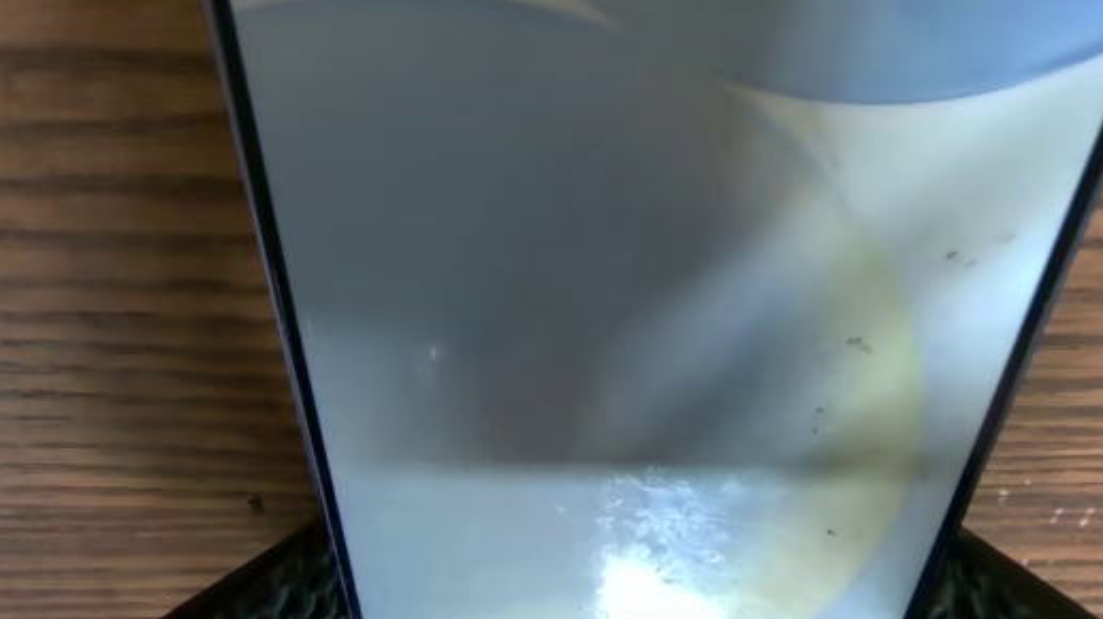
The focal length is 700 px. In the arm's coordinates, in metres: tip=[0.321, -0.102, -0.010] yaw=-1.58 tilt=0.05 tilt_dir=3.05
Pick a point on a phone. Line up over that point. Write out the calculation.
Phone: pixel (675, 171)
Going straight down, the gripper lands at: (600, 558)
Offset right in the picture ≈ 0.006 m
Offset up in the picture ≈ 0.057 m
Picture right, in the arm's axes = (cos(yaw), sin(yaw)) = (cos(-1.58), sin(-1.58)) = (-0.009, -1.000)
Picture up, in the arm's axes = (-sin(yaw), cos(yaw)) = (1.000, -0.009)
Move = offset right × picture right + offset up × picture up = 0.006 × (-0.009, -1.000) + 0.057 × (1.000, -0.009) = (0.057, -0.007) m
Goal = tip + move = (0.321, -0.102) + (0.057, -0.007) = (0.378, -0.109) m
Distance to move = √(0.057² + (-0.007)²) = 0.057 m
Lined up already (within 0.02 m)? 0.057 ≥ 0.02, so no
